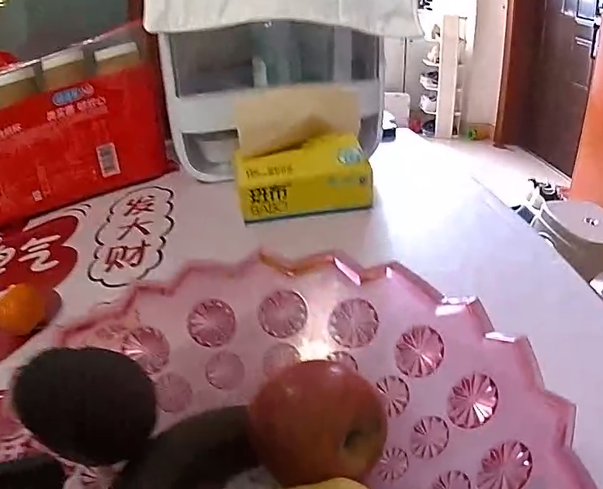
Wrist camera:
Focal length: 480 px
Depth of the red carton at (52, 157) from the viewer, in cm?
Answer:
Roughly 53.0 cm from the viewpoint.
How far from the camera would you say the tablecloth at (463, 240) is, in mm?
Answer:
Its depth is about 439 mm.
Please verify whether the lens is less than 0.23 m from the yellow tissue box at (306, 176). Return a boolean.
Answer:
False
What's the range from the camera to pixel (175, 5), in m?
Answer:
Around 0.439 m.
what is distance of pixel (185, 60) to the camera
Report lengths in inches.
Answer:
19.4 in or so.
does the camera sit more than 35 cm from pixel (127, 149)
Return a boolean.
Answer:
True
